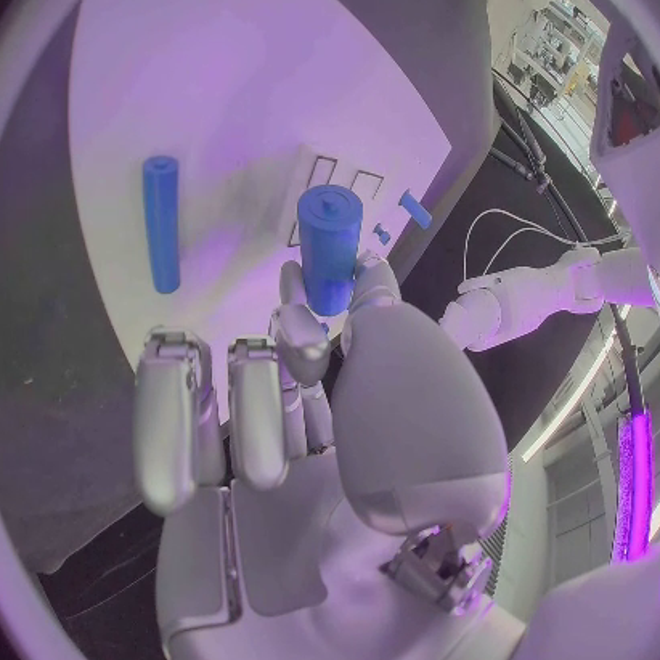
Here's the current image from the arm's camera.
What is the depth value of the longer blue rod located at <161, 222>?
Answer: 6.4 cm
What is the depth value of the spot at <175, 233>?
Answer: 7.5 cm
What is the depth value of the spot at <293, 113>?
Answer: 8.7 cm
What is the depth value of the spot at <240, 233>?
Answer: 11.7 cm
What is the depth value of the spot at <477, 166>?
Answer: 47.6 cm
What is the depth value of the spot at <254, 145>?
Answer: 8.6 cm
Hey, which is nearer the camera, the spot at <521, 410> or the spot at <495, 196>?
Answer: The spot at <495, 196>
